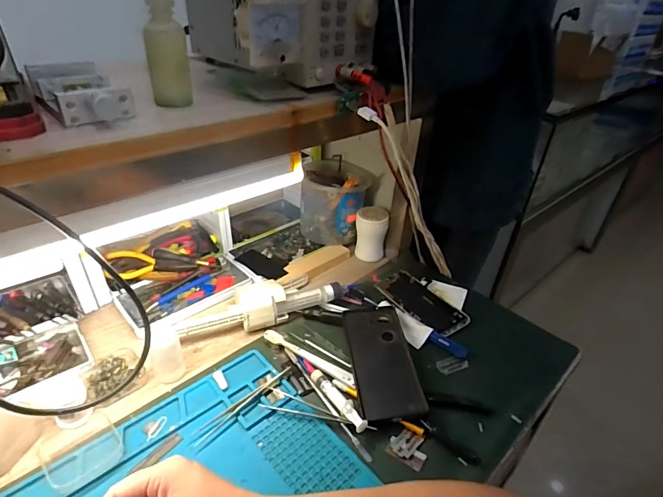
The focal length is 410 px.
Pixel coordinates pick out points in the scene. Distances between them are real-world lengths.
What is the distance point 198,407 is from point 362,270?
33.1 centimetres

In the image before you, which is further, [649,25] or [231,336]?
[649,25]

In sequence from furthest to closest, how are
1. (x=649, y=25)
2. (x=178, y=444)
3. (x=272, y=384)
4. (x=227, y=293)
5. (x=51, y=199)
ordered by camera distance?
(x=649, y=25)
(x=227, y=293)
(x=272, y=384)
(x=178, y=444)
(x=51, y=199)

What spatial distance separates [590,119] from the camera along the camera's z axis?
1.13 meters

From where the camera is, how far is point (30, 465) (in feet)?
1.29

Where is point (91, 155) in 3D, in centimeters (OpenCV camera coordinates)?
(-17.5, -6.8, 29.6)

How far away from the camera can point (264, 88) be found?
0.43m

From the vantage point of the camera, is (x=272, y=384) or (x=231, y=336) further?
(x=231, y=336)

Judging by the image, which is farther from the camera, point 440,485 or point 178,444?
point 178,444

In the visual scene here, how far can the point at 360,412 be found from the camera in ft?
1.43

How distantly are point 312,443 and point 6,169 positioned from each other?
1.164ft

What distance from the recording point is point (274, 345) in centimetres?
52.9

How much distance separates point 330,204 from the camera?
2.181ft

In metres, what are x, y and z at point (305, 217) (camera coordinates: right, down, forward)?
(-0.045, -0.054, 0.707)

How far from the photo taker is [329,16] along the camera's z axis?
0.42 meters

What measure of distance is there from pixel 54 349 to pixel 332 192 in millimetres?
431

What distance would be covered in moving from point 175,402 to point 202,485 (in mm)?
177

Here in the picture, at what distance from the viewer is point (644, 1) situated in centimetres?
183.3

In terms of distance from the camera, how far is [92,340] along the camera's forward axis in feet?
1.73

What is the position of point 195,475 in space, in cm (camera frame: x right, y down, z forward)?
(-10.0, 16.7, 29.9)

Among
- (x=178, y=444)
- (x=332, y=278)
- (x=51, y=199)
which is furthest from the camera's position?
(x=332, y=278)

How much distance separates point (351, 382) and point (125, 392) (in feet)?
0.85

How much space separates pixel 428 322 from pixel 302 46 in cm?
39.1
